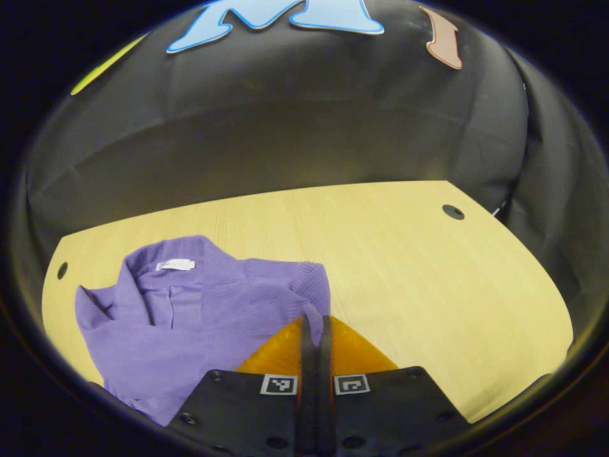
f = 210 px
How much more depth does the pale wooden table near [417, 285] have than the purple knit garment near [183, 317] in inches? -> 1.3 inches
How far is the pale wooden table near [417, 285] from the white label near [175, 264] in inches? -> 11.3 inches
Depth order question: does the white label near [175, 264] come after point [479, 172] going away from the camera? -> no
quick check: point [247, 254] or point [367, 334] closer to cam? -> point [367, 334]
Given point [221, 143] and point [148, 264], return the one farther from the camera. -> point [221, 143]
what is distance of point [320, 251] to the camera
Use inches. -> 9.8 inches
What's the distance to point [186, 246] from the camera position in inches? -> 8.9 inches
